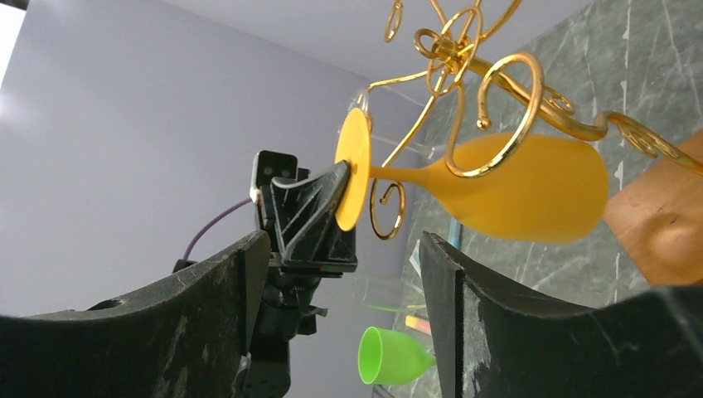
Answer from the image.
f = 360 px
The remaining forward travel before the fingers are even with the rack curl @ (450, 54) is 13 cm.
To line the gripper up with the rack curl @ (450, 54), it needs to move 6 cm to the right.
